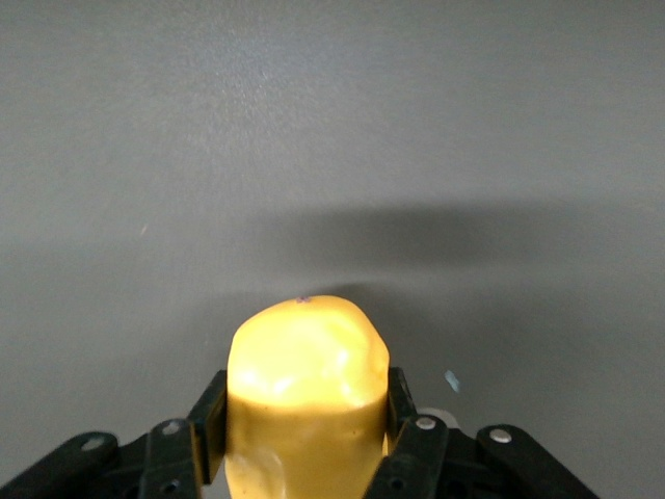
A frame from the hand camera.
In terms of depth, which comes first from the camera: the potato located at [303, 399] or the point at [87, 169]?
potato located at [303, 399]
Determine whether the point at [196, 269] is located at a distance greater than 37cm from the camera. Yes or no?
No.
depth from camera for the point at [111, 273]
I need it in cm. Round it.
19
Estimate how far the point at [111, 273] lies from the potato located at [303, 399] in the physical scene. I need it in cm. Round it.
12
I'd like the distance from the camera to the point at [287, 184]. I need it in cm. Round it.
18
Compute the norm of the vector from the point at [521, 130] to the point at [103, 58]. I need it in cm. Round it.
18
